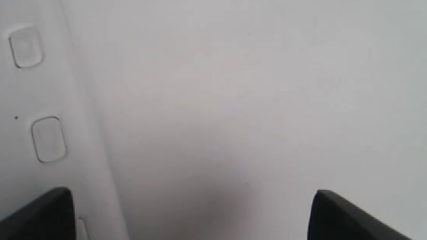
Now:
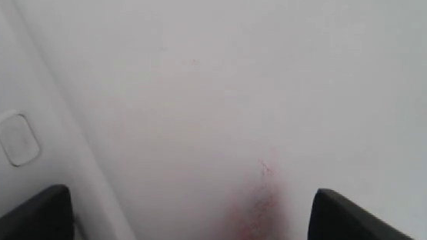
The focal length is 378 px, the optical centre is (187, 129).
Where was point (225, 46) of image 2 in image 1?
[276, 207]
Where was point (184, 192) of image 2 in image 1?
out of view
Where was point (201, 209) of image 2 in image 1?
out of view
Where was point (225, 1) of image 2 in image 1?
[284, 164]
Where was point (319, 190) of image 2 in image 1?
on the gripper
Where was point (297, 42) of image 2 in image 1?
hidden
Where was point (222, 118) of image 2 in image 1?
out of view
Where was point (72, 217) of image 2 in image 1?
on the gripper
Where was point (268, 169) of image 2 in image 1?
out of view
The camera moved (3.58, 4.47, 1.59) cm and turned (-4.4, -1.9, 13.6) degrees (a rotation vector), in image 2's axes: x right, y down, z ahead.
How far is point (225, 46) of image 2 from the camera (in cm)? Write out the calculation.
In image 1: (276, 207)
Lens distortion: small
Without the rotation = (276, 207) rotated by (4.4, 1.9, -13.6) degrees = (301, 154)
Disparity in y = 154 − 46 = 108 px
Pixels from centre = 154 − 129 = 25 px
Depth = (focal length × move down − pixels from centre × move ahead) / disparity = (378 × 4.47 − 25 × 1.59) / 108 = (1689.66 − 39.75) / 108 = 1649.91 / 108 = 15.3 cm
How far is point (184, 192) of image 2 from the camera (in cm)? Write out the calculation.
In image 1: out of view, so can't triangulate
Estimated depth ≈ 14.6 cm
